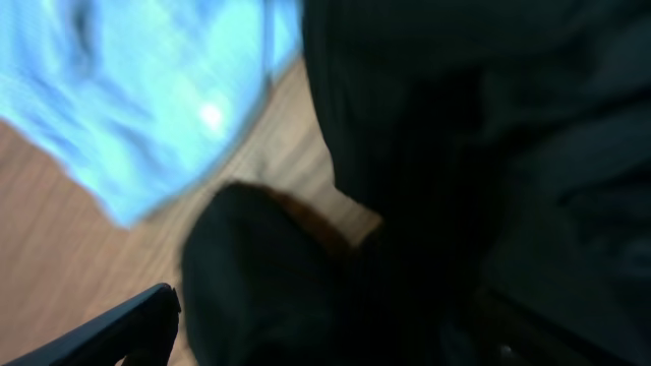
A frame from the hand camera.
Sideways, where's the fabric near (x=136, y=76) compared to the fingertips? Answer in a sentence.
Laterally, the fabric near (x=136, y=76) lies away from the gripper tips by 9.1 centimetres to the left.
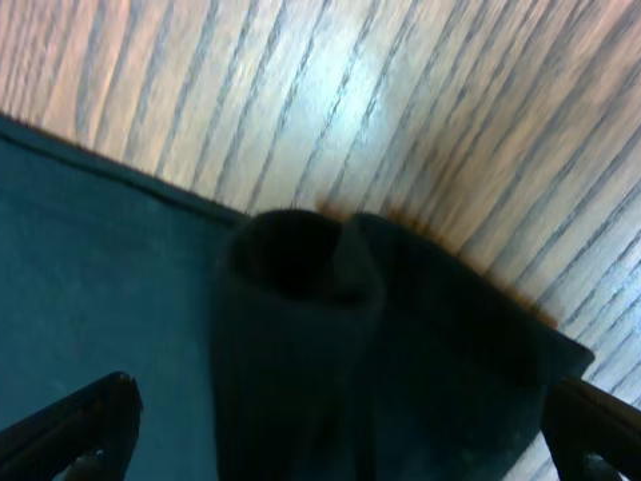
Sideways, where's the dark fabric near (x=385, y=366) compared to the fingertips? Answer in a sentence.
Laterally, the dark fabric near (x=385, y=366) lies away from the gripper tips by 1.3 centimetres to the right.
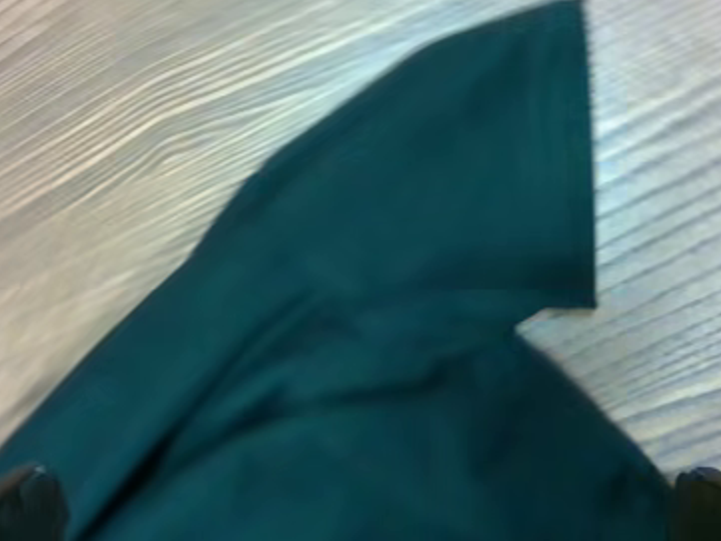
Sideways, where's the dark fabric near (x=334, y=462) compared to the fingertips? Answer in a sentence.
Laterally, the dark fabric near (x=334, y=462) lies away from the gripper tips by 1.6 centimetres to the left.
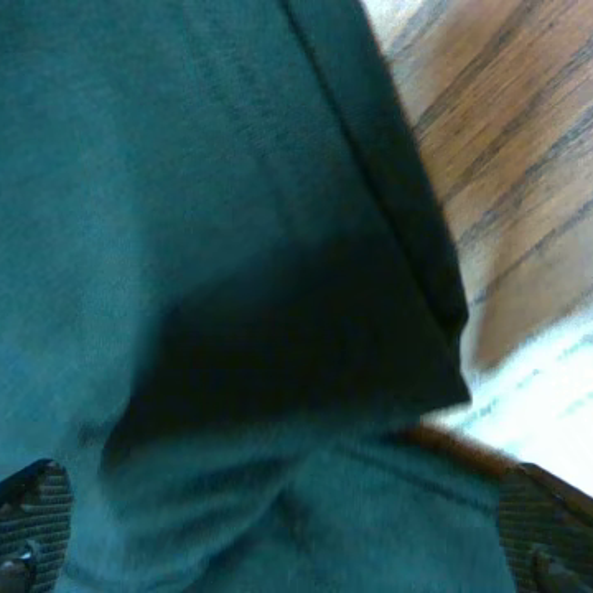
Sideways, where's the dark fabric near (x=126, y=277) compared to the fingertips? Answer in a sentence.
Laterally, the dark fabric near (x=126, y=277) lies away from the gripper tips by 3.5 centimetres to the left.
